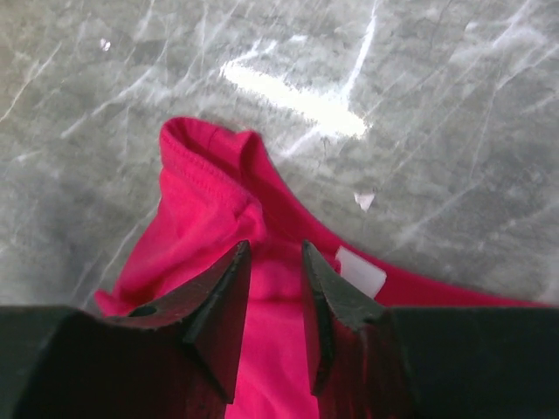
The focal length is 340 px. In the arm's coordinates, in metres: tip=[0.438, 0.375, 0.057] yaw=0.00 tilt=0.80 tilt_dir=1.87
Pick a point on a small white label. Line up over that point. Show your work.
Small white label: pixel (362, 274)
Where the gripper would land: (291, 238)
Offset right in the image ≈ 0.035 m
Offset up in the image ≈ -0.015 m
Image right, in the arm's axes = (cos(yaw), sin(yaw)) = (cos(0.00), sin(0.00)) = (1.000, 0.000)
Image up, in the arm's axes = (-sin(yaw), cos(yaw)) = (0.000, 1.000)
Move = offset right * image right + offset up * image up = 0.035 * (1.000, 0.000) + (-0.015) * (0.000, 1.000) = (0.035, -0.015) m
New position = tip + move = (0.438, 0.375) + (0.035, -0.015) = (0.473, 0.360) m
Length of the move = sqrt(0.035^2 + (-0.015)^2) = 0.038 m
Lined up to begin with (within 0.02 m)? 0.038 >= 0.02, so no
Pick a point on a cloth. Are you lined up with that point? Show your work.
Cloth: pixel (225, 196)
Where the gripper would land: (291, 238)
Offset right in the image ≈ -0.026 m
Offset up in the image ≈ 0.022 m
Image right, in the arm's axes = (cos(yaw), sin(yaw)) = (cos(0.00), sin(0.00)) = (1.000, 0.000)
Image up, in the arm's axes = (-sin(yaw), cos(yaw)) = (0.000, 1.000)
Move = offset right * image right + offset up * image up = -0.026 * (1.000, 0.000) + 0.022 * (0.000, 1.000) = (-0.026, 0.022) m
New position = tip + move = (0.438, 0.375) + (-0.026, 0.022) = (0.412, 0.397) m
Length of the move = sqrt((-0.026)^2 + 0.022^2) = 0.034 m
Lined up (within 0.02 m)? 0.034 >= 0.02, so no
